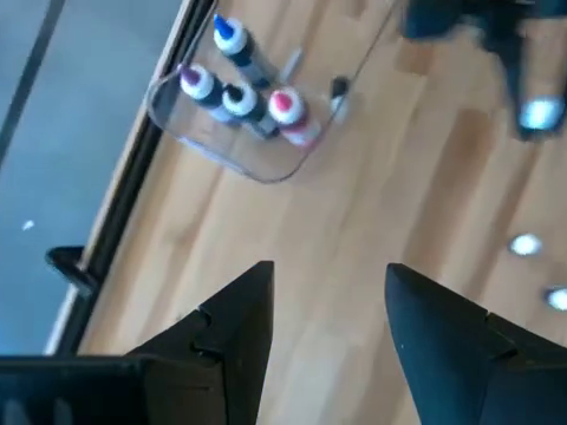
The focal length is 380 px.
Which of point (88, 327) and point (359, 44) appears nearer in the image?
point (359, 44)

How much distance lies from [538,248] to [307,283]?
23.3 centimetres

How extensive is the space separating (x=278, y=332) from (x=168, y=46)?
379mm

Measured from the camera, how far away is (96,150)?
4.985ft

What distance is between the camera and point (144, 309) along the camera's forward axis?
464 mm

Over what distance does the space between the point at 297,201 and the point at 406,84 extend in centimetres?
17.4

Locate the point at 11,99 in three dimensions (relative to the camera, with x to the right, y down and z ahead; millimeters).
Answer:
(-1147, -476, 1659)

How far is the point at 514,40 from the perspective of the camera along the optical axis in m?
0.235

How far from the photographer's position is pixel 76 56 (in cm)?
159.4

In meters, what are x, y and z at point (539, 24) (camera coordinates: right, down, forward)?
(0.263, -0.194, 0.378)

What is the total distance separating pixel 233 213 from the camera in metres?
0.447

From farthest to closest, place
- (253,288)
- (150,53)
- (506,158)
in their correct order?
(150,53)
(506,158)
(253,288)

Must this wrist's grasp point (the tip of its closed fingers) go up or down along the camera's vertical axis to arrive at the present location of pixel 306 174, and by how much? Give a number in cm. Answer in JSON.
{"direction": "up", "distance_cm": 6.3}

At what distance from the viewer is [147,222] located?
0.475m

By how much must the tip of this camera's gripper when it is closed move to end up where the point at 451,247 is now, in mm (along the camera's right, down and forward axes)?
(156, 15, 271)

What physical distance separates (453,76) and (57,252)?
1.638 feet

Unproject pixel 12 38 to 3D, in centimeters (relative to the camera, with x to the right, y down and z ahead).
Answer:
(-116.4, -74.9, 169.3)

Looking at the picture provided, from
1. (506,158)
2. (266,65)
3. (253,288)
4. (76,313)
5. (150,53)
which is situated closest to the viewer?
(253,288)

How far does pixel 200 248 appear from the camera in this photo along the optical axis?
0.453 meters

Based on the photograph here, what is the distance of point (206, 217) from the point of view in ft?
1.493

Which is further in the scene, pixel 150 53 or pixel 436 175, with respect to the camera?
pixel 150 53

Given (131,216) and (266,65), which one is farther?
(131,216)

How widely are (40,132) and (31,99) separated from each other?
0.157 meters

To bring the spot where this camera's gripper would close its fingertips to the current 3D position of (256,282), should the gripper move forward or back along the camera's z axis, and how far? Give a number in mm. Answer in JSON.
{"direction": "back", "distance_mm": 20}

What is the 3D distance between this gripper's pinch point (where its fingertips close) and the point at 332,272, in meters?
0.306

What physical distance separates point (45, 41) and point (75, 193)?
67.7cm

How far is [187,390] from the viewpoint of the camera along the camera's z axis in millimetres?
43
